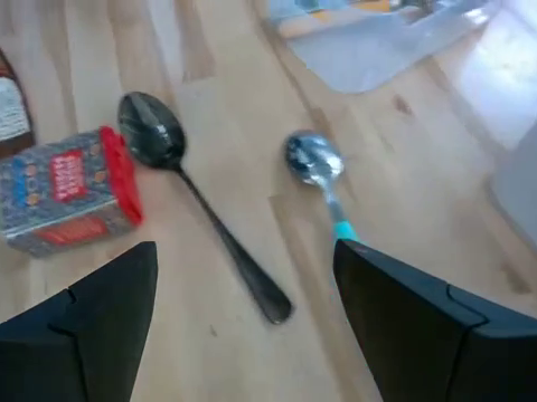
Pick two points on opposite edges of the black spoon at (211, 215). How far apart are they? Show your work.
Actual span ≈ 20.0 cm
Edges: (126, 96), (286, 320)
Span in the image = √((286 - 126)² + (320 - 96)²) = 275 px
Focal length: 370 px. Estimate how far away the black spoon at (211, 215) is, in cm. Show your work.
Depth = focal length · actual span / span in the image = 370 · 20.0 / 275 = 26.9 cm
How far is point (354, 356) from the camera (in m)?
0.213
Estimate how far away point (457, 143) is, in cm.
26.9
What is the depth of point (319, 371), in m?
0.212
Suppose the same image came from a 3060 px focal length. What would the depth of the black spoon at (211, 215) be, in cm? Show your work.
Depth = focal length · actual span / span in the image = 3060 · 20.0 / 275 = 222.5 cm
